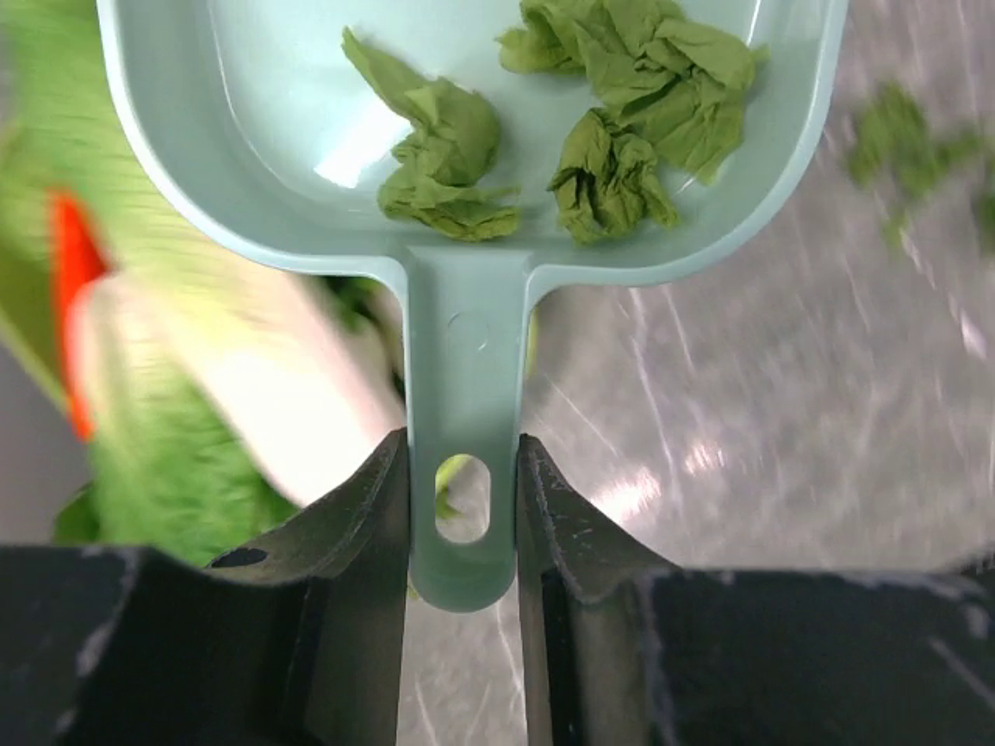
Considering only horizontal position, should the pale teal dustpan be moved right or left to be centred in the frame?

right

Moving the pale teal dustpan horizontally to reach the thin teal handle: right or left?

right

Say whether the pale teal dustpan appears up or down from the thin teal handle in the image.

up

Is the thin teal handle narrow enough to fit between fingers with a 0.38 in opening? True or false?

false

